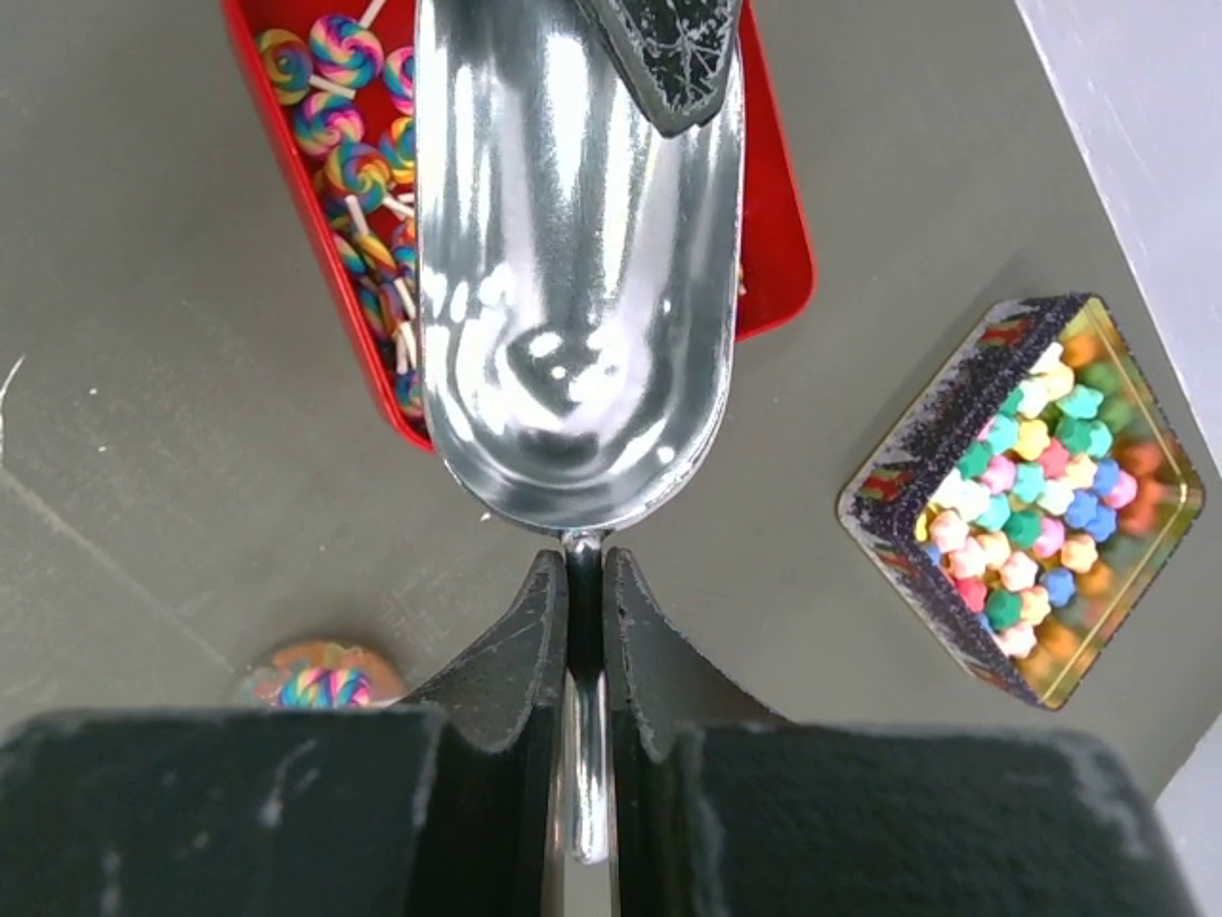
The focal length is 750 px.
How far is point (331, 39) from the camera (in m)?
0.28
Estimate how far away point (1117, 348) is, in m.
0.41
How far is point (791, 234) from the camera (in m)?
0.32
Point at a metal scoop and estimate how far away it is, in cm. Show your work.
Position in the image: (579, 230)
Edges: (430, 430), (715, 430)
Size in pixels = 715 - 430 = 285 px
Actual size ≈ 5.2 cm
Distance = focal length * actual size / size in pixels = 750 * 5.2 / 285 = 13.7 cm
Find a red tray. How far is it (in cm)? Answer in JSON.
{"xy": [778, 258], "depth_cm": 32.9}
